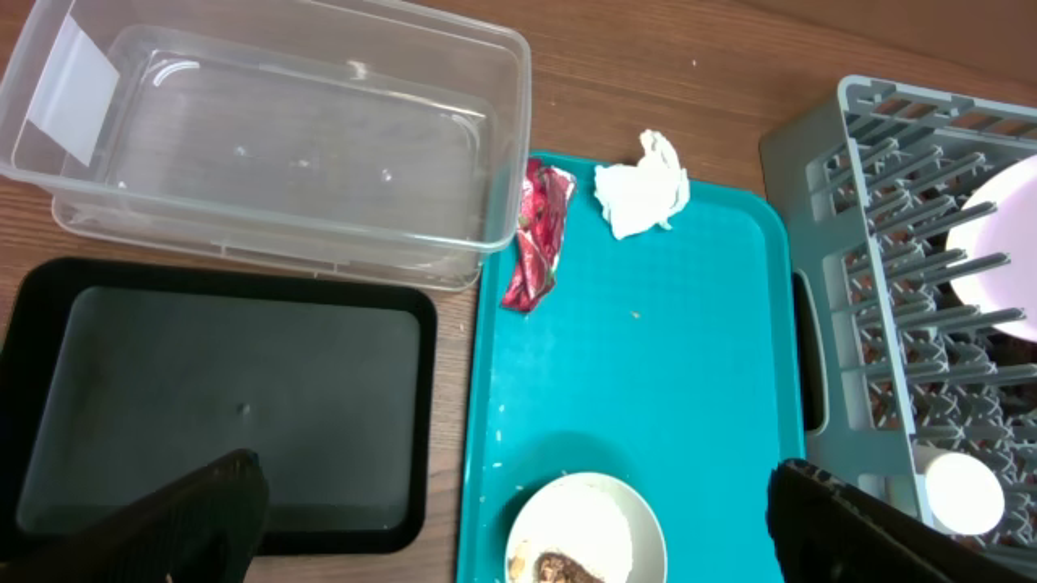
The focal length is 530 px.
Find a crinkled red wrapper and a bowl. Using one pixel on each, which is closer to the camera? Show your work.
Crinkled red wrapper: pixel (548, 185), depth ≈ 46.2 cm
Bowl: pixel (574, 510), depth ≈ 40.6 cm
Comparison: 40.6 < 46.2
Closer: bowl
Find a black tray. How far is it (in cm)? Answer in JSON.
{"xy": [174, 365], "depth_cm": 37.9}
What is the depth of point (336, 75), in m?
0.46
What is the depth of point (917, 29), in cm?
68.8
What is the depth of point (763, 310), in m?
0.51
